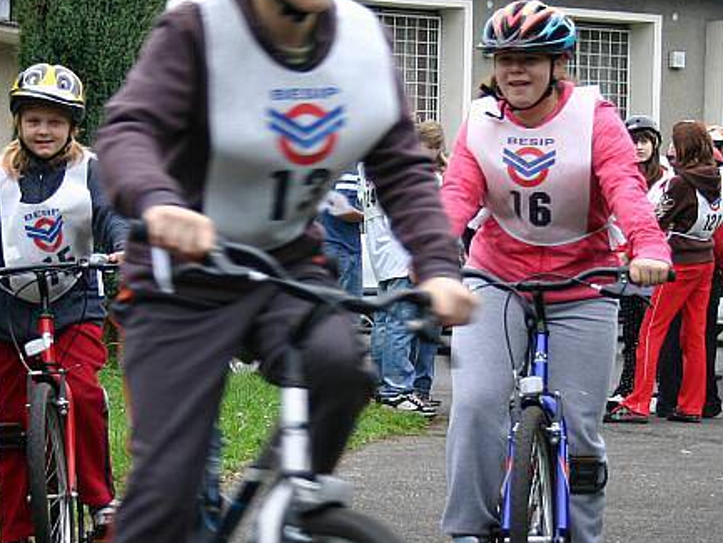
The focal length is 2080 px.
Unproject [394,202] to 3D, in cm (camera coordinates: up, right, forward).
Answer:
(14, 7, 440)

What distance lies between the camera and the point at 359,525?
3.72 m

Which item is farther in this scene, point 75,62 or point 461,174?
point 75,62

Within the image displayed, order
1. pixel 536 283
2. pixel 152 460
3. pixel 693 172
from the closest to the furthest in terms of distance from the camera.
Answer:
1. pixel 152 460
2. pixel 536 283
3. pixel 693 172

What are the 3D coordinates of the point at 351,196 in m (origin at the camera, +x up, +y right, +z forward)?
(0.54, -0.07, 15.03)

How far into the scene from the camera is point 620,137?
6.79 m

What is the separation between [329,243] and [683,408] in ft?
9.05

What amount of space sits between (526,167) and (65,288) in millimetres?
1938

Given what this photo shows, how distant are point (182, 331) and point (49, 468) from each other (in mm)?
3417

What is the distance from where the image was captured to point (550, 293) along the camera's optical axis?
269 inches

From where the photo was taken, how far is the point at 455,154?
6914mm

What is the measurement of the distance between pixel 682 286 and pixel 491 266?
745 cm

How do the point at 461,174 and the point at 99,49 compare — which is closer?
the point at 461,174

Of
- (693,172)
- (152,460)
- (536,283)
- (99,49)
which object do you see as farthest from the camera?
(99,49)

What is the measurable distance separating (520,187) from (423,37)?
31822 mm

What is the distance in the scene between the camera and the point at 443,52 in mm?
38398

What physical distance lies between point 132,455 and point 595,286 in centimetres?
291

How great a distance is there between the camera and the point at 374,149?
14.5 ft

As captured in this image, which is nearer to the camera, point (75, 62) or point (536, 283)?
point (536, 283)

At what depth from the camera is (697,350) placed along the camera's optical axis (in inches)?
567

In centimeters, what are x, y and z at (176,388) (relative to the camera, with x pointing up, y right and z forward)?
(-23, -36, 406)

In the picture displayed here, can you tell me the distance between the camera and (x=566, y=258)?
6.86 metres

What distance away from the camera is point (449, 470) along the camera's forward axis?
6881 mm
